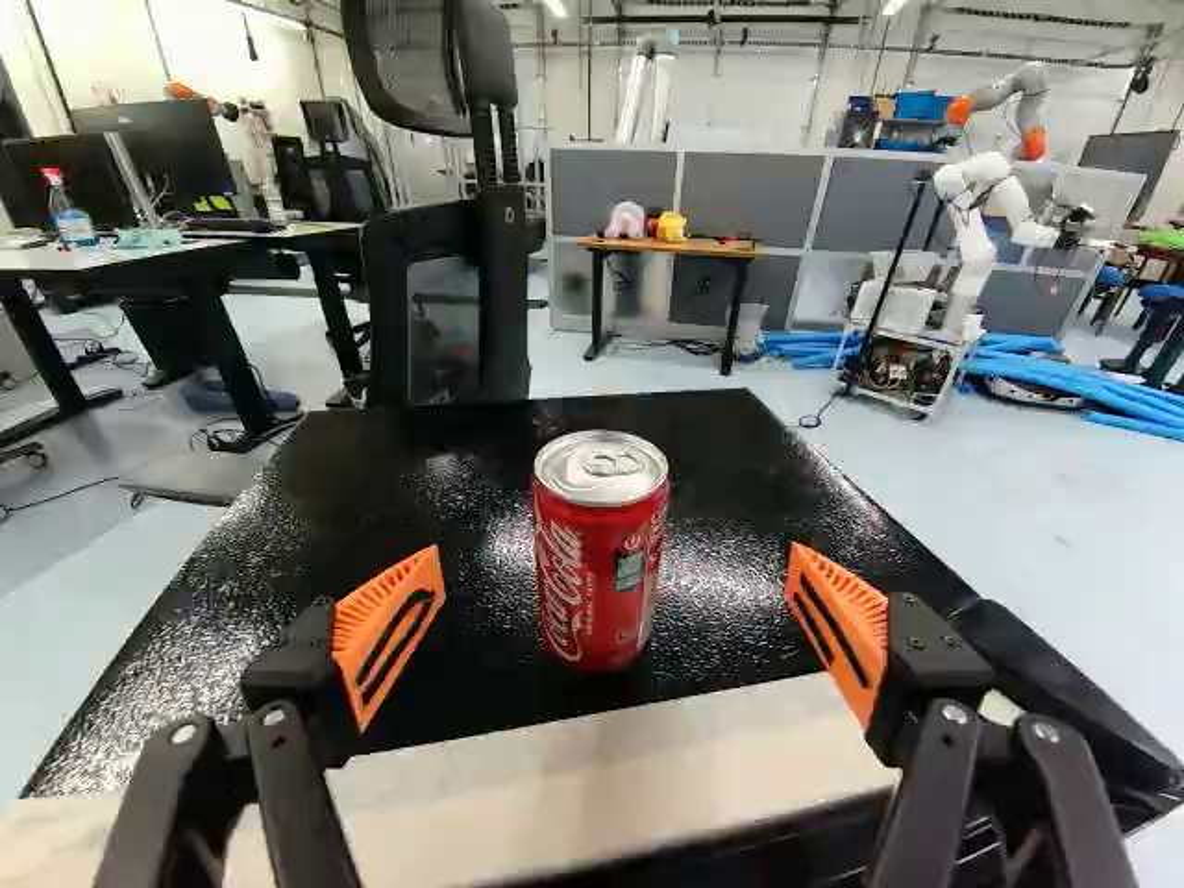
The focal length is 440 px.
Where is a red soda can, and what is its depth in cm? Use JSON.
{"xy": [602, 565], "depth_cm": 17.6}
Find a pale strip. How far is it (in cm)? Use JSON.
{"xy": [555, 787], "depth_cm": 17.3}
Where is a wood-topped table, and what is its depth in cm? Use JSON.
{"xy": [666, 243], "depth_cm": 253.8}
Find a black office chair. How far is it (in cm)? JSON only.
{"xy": [452, 259], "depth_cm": 57.0}
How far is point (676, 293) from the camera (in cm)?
310.4
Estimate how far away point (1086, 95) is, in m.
4.868
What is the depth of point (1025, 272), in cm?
276.6
